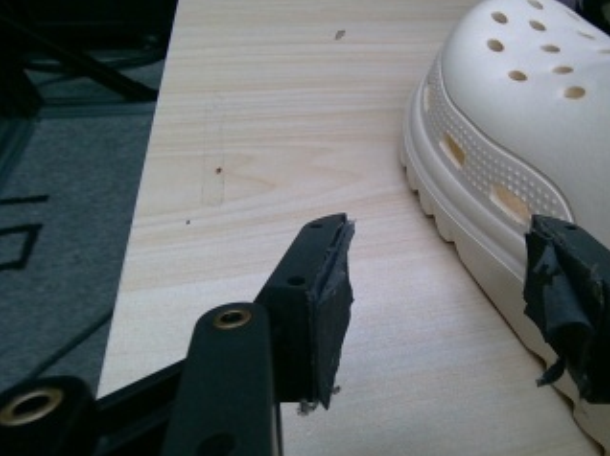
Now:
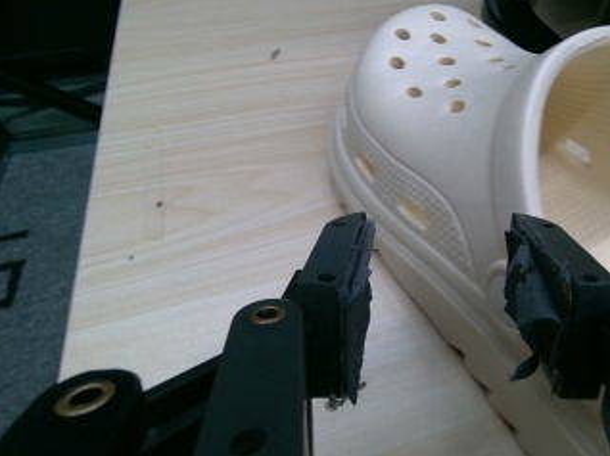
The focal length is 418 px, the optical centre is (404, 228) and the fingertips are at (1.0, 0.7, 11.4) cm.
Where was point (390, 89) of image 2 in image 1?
[488, 70]
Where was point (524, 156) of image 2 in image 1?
out of view
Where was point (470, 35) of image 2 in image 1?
[571, 26]
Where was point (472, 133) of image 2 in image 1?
[598, 120]
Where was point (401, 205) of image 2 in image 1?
[494, 195]
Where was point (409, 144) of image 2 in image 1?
[514, 128]
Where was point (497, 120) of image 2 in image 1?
out of view
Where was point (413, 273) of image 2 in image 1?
[497, 268]
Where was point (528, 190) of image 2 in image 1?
out of view
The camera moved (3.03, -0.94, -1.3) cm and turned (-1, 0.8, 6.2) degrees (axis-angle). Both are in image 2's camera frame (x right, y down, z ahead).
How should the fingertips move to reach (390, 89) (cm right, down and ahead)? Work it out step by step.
Match in image 1: (488, 70)
Lens distortion: small
Without the rotation = (488, 70) rotated by (1, -0.8, -6.2) degrees = (465, 54)
Shift in x = 465 - 390 = 75 px
Pixels from centre = 465 - 404 = 61 px
Depth = (focal length * move right - pixels from centre * move ahead) / shift = (418 * 3.03 - 61 * (-1.3)) / 75 = (1266.54 - (-79.3)) / 75 = 1345.84 / 75 = 17.9 cm
Right of the camera = (x - centre x) * depth / focal length = (390 - 404) * 17.9 / 418 = -0.6 cm
Down from the camera = (y - centre y) * depth / focal length = (89 - 228) * 17.9 / 418 = -6.0 cm
From the fingertips = (right, down, depth) - fingertips = (-0.6, -6.0, 17.9) - (1.0, 0.7, 11.4) = (-1.6, -6.7, 6.5) cm
Between the fingers? no
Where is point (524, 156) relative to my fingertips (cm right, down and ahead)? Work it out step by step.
Match in image 1: out of view, so can't triangulate
Depth: about 10.8 cm
Right of the camera = (x - centre x) * depth / focal length = (524 - 404) * 10.8 / 418 = 3.1 cm
Down from the camera = (y - centre y) * depth / focal length = (156 - 228) * 10.8 / 418 = -1.9 cm
From the fingertips = (right, down, depth) - fingertips = (3.1, -1.9, 10.8) - (1.0, 0.7, 11.4) = (2.1, -2.6, -0.6) cm
Between the fingers? no
